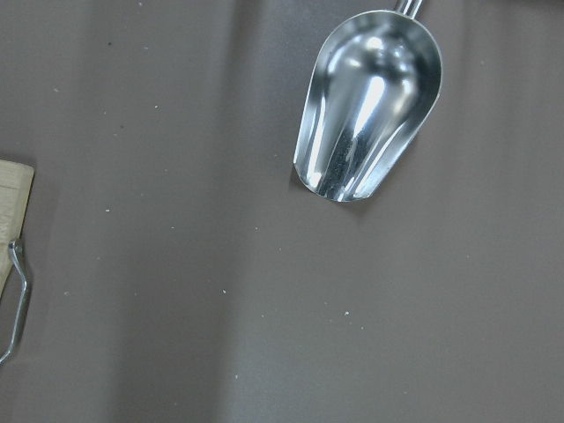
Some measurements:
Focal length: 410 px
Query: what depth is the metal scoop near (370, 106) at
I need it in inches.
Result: approx. 12.7 in
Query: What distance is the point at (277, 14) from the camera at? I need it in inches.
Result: approx. 13.9 in
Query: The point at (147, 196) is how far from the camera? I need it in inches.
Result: approx. 13.3 in
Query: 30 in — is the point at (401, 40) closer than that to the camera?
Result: yes
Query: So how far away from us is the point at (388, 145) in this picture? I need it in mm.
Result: approx. 322 mm
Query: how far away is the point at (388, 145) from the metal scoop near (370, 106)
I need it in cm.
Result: approx. 3.4 cm
